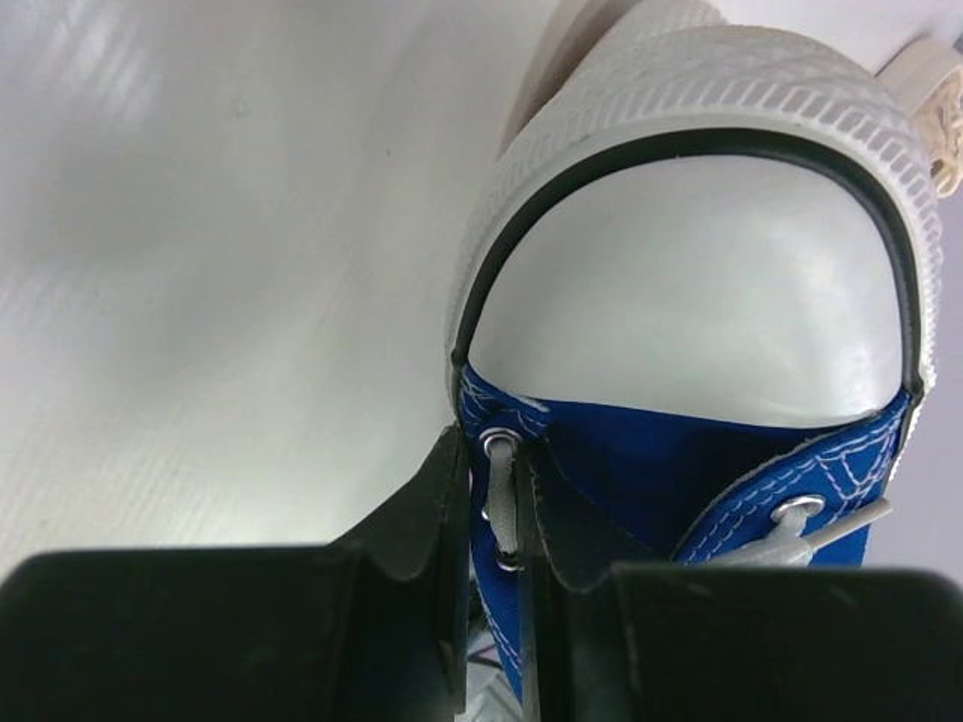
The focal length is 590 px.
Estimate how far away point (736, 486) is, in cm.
11.5
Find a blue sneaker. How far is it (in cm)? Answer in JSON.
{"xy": [694, 304], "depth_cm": 10.7}
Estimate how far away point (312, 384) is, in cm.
19.1
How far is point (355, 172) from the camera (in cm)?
15.4
